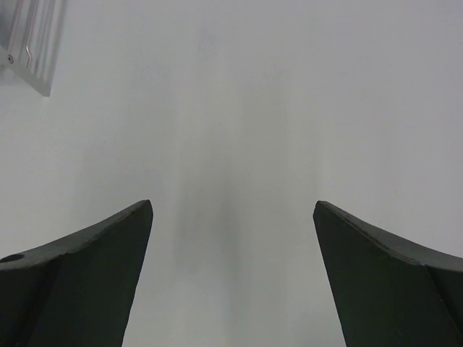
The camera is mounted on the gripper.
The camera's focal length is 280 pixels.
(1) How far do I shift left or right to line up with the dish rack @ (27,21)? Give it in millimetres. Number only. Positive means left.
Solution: +259
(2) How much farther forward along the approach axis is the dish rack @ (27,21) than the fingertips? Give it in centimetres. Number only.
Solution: 29.1
